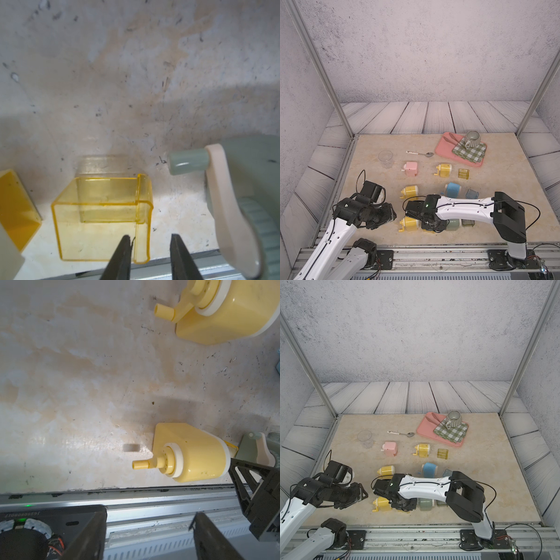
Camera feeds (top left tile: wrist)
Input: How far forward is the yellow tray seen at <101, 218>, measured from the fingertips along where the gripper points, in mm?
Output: In the pointing direction, the distance still to close between the jaws and the yellow tray seen at <101, 218> is 25 millimetres.
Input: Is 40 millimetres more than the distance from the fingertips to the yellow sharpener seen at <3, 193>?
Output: nope
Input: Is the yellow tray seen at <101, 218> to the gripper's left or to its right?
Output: The yellow tray seen at <101, 218> lies to the gripper's left.
